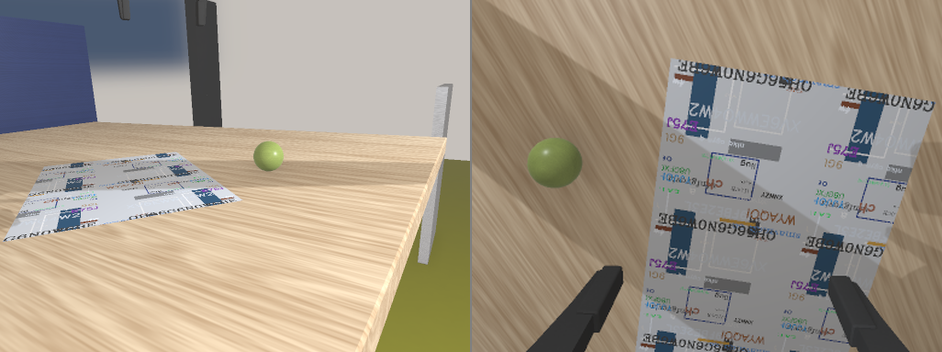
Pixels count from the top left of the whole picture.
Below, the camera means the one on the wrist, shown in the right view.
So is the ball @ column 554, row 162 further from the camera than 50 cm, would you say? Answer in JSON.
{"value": false}

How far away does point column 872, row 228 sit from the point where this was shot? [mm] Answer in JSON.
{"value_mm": 304}

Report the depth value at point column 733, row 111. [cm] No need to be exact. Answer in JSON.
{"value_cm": 27}

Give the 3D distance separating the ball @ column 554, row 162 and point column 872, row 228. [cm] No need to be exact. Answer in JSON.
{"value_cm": 27}

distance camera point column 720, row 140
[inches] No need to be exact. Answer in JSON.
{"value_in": 11}

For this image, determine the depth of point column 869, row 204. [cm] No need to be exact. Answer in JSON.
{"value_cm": 30}

